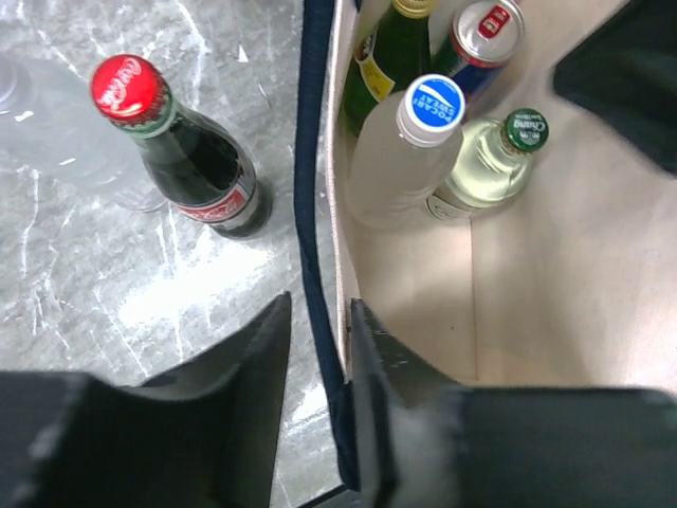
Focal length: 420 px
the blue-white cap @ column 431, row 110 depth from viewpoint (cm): 20.0
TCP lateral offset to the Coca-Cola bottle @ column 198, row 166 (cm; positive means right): -6.9
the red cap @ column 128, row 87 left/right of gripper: left
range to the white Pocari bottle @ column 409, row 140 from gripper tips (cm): 11.2
